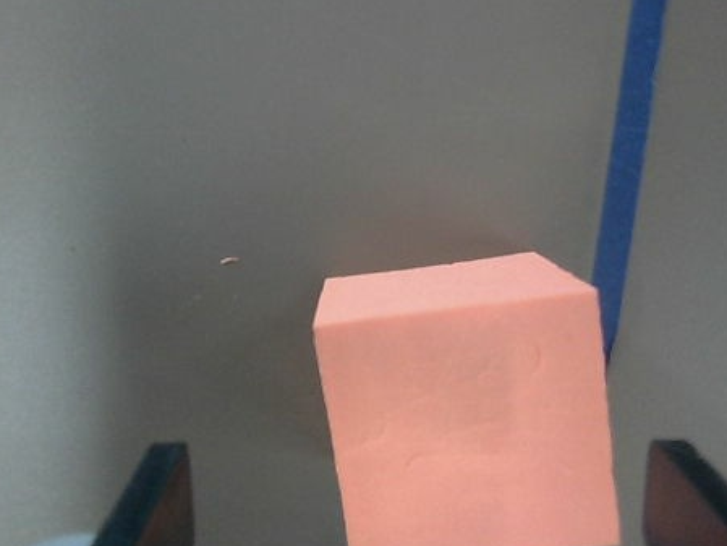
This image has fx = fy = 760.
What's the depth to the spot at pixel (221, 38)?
Approx. 17.3 centimeters
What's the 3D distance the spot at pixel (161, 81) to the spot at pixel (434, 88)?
Approx. 6.3 centimeters
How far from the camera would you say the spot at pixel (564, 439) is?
Approx. 12.2 centimeters
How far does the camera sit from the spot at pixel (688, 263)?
Approx. 18.4 centimeters
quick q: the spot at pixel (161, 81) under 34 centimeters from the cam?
Yes
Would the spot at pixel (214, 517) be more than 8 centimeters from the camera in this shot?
Yes
